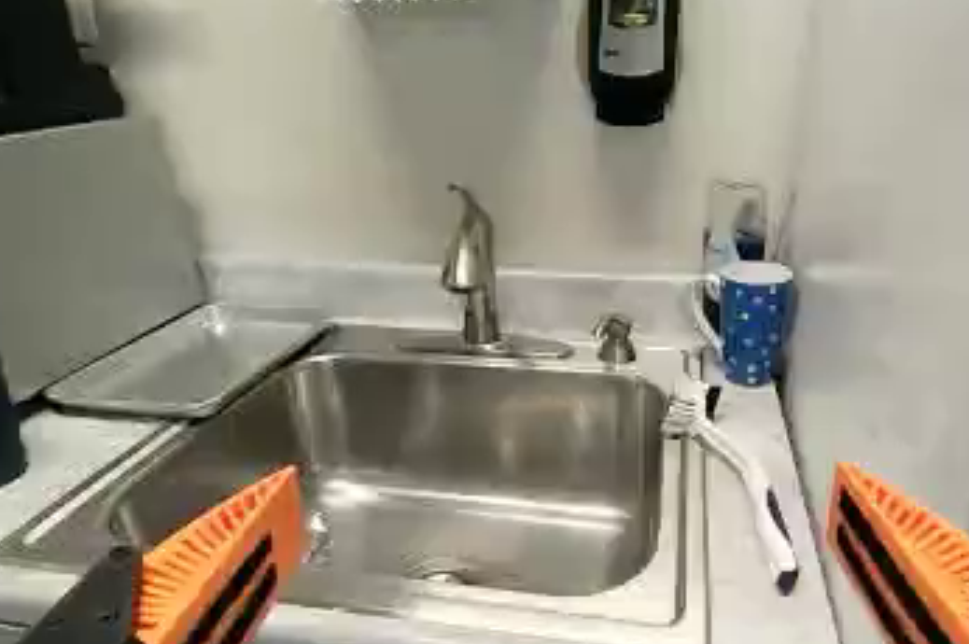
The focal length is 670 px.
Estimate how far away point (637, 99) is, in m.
0.799
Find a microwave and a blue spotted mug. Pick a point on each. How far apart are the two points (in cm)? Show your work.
Microwave: pixel (51, 233), depth ≈ 78.9 cm
Blue spotted mug: pixel (754, 289), depth ≈ 78.2 cm
Difference in the image plane ≈ 83.9 cm
Depth difference = 78.9 - 78.2 = 0.7 cm
Distance = √(difference in the image plane² + depth difference²) = √(83.9² + 0.7²) = 83.9 cm
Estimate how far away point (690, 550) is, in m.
0.568
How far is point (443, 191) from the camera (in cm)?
98.1
